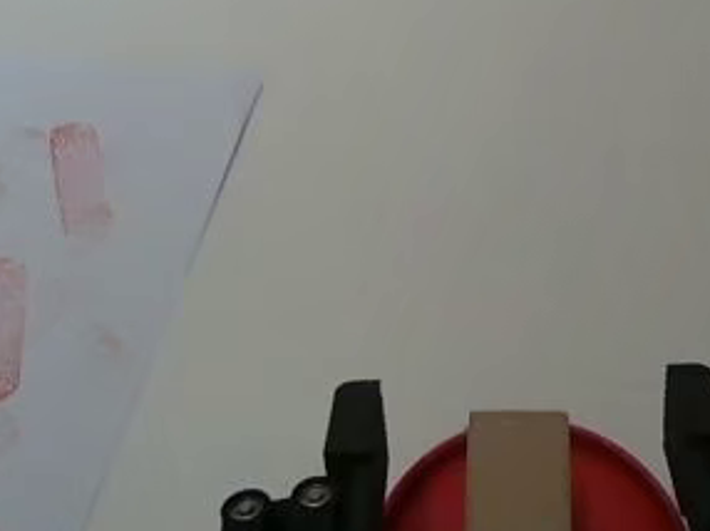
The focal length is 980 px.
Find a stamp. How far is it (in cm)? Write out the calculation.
Pixel: (517, 504)
Edge pixels: (465, 512), (569, 512)
Span in the image = 569 - 465 = 104 px
True span: about 1.7 cm
Distance = focal length * true span / span in the image = 980 * 1.7 / 104 = 16.0 cm
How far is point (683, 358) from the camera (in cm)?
22.6
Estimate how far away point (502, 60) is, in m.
0.289
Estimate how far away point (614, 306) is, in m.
0.235
